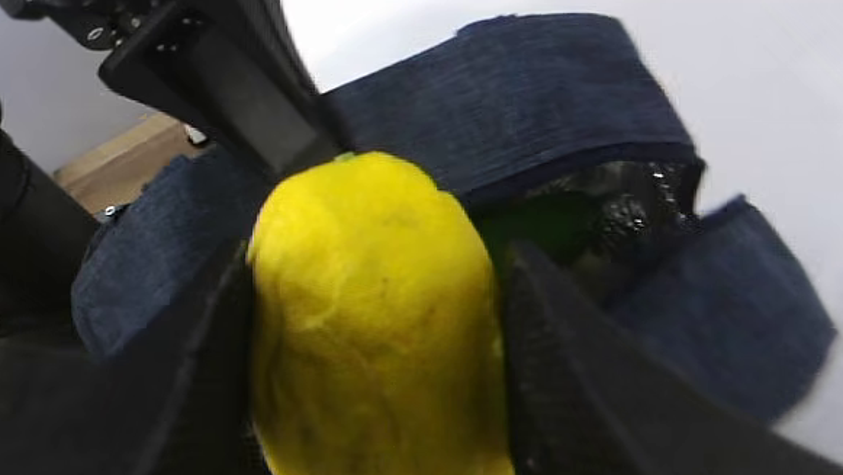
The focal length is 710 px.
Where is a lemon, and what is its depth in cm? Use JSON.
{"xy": [379, 334], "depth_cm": 10.2}
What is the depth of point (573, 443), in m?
0.078
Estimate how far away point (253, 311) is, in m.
0.108
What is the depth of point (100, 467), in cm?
6.2
